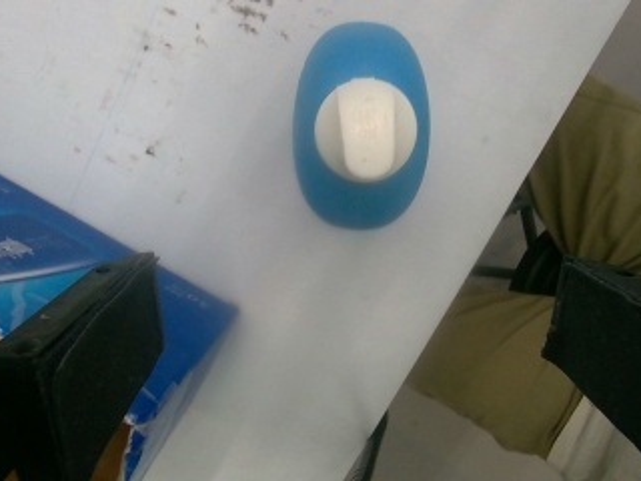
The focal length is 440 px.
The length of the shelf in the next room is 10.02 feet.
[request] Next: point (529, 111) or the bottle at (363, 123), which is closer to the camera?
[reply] The bottle at (363, 123)
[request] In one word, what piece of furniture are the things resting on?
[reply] Table
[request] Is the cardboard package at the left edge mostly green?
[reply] No, the package at the left edge is mostly blue.
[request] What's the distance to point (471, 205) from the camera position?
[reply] Roughly 325 mm
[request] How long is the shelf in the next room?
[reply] The shelf in the next room is 10.02 feet long.
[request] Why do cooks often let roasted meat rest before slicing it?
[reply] Resting helps the meat hold on to its juices when it is cut.
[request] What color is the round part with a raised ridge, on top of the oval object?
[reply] White
